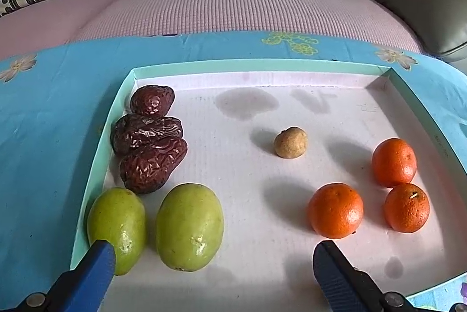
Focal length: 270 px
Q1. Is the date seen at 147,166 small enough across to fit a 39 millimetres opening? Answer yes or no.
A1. Yes

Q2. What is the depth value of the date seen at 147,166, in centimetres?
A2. 17.4 centimetres

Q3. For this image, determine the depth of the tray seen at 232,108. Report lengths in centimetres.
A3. 24.4 centimetres

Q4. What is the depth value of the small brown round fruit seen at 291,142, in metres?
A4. 0.195 metres

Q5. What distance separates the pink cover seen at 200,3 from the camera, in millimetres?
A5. 435 millimetres

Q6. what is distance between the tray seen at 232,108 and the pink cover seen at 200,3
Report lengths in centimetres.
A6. 31.4 centimetres

